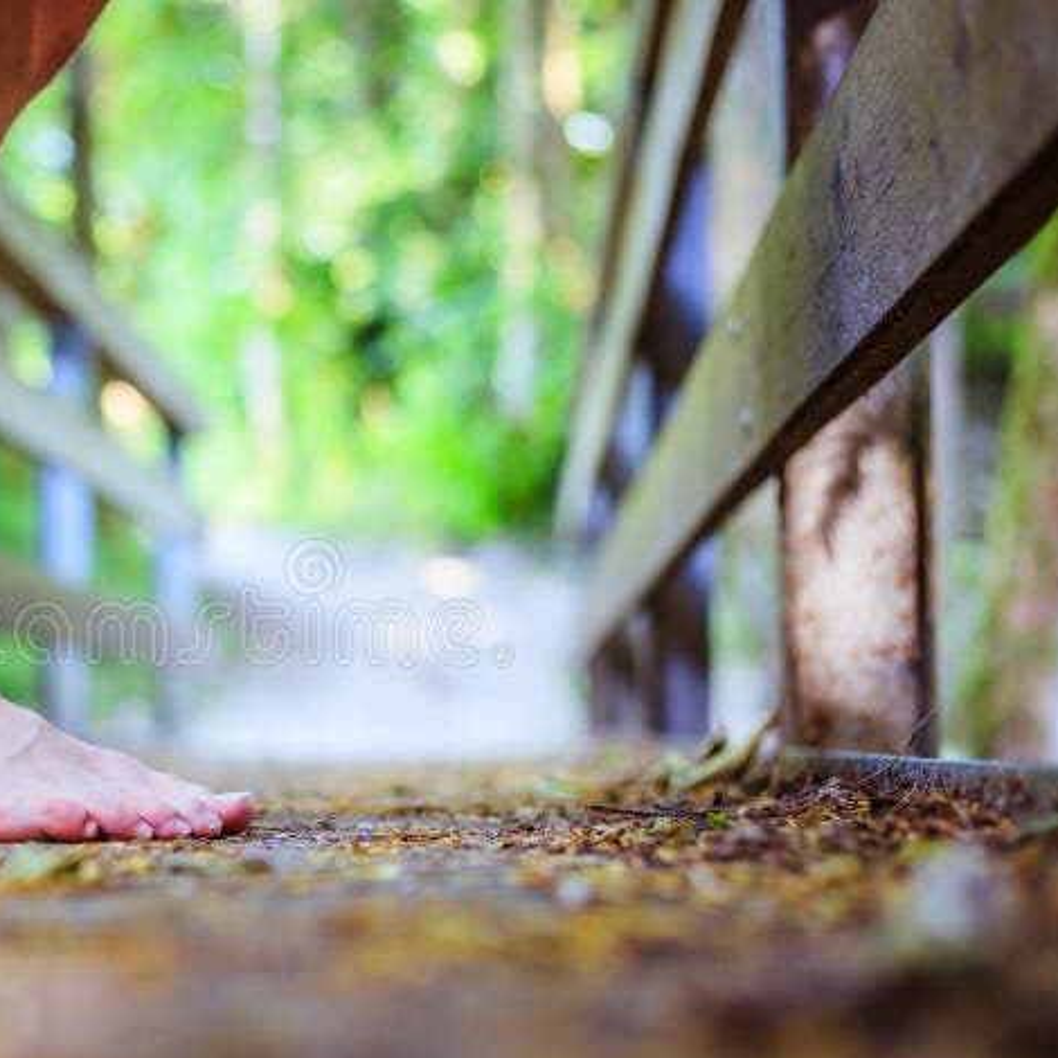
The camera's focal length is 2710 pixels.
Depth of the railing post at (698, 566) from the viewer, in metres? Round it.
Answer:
3.5 meters or so.
